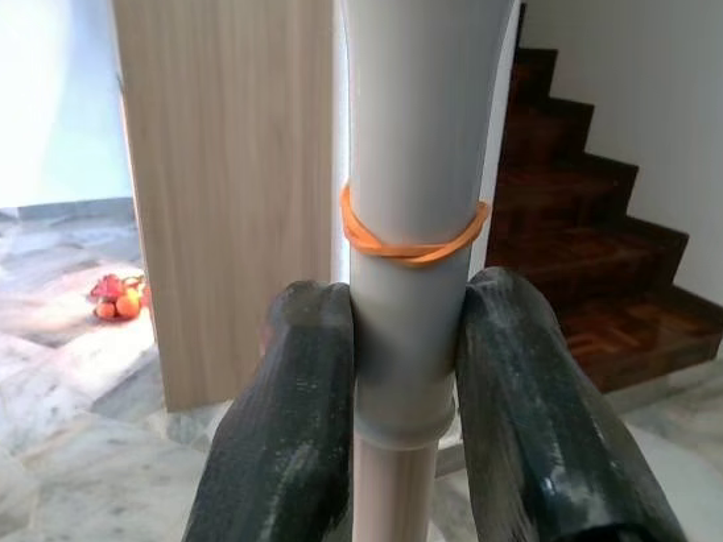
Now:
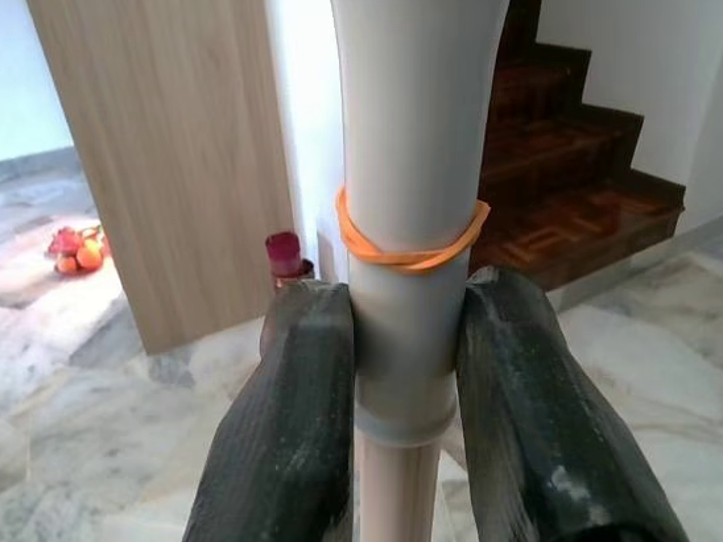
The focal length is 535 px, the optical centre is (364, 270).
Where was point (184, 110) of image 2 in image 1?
[243, 181]
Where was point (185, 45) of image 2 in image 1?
[254, 123]
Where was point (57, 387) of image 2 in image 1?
[75, 432]
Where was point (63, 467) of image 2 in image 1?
[67, 519]
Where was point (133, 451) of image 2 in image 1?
[139, 512]
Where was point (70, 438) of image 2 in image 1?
[79, 488]
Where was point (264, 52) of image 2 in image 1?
[326, 136]
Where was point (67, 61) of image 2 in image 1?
[146, 127]
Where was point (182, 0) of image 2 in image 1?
[259, 84]
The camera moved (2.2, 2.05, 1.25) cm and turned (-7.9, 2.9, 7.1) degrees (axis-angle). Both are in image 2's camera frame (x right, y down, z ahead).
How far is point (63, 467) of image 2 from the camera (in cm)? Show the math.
In image 1: (67, 519)
Lens distortion: small
Corrected for the turn = (67, 519) rotated by (7.9, -2.9, -7.1) degrees = (77, 474)
Parallax in x = 77 − 63 = 14 px
Pixels from centre = 77 − 364 = -287 px
Depth = (focal length × move right − pixels from centre × move ahead) / parallax = (535 × 2.2 − (-287) × 1.25) / 14 = (1177 − (-358.75)) / 14 = 1535.75 / 14 = 109.7 cm
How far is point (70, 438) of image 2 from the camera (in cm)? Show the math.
In image 1: (79, 488)
Lens distortion: small
Corrected for the turn = (79, 488) rotated by (7.9, -2.9, -7.1) degrees = (83, 445)
Parallax in x = 83 − 70 = 13 px
Pixels from centre = 83 − 364 = -281 px
Depth = (focal length × move right − pixels from centre × move ahead) / parallax = (535 × 2.2 − (-281) × 1.25) / 13 = (1177 − (-351.25)) / 13 = 1528.25 / 13 = 117.6 cm
